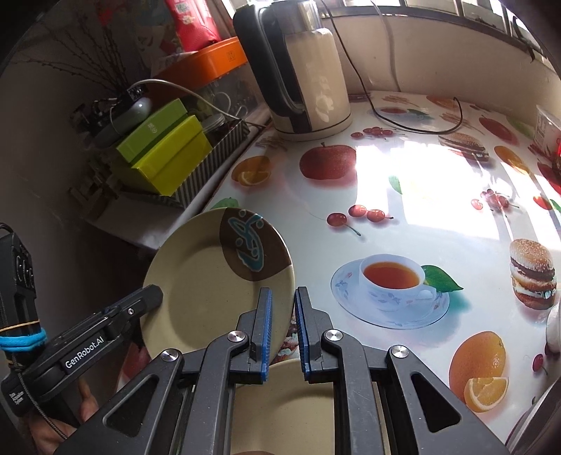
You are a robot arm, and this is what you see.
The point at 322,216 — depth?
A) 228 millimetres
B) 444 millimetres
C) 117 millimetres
A
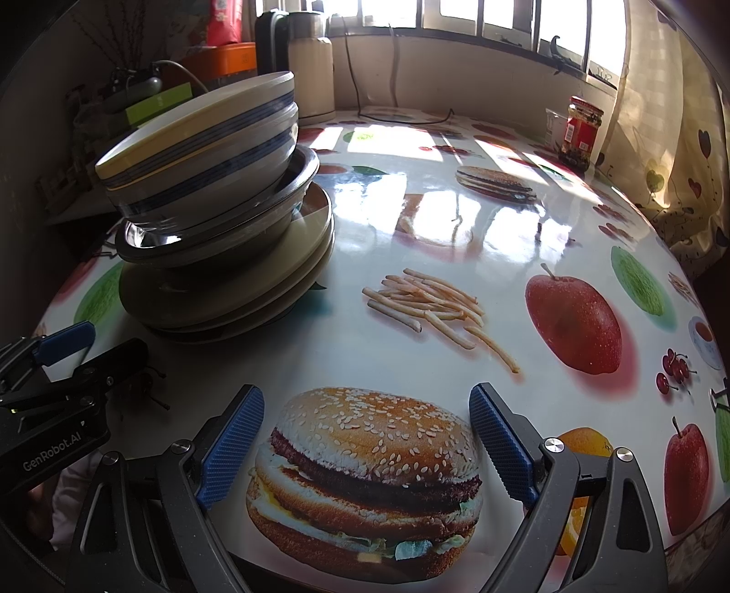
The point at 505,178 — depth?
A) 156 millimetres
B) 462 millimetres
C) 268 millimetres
C
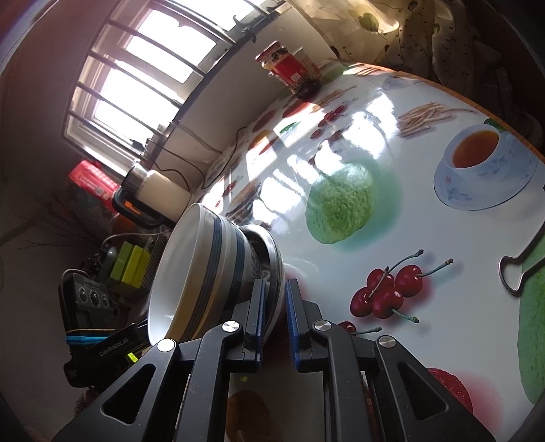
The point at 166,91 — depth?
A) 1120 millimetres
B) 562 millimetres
B
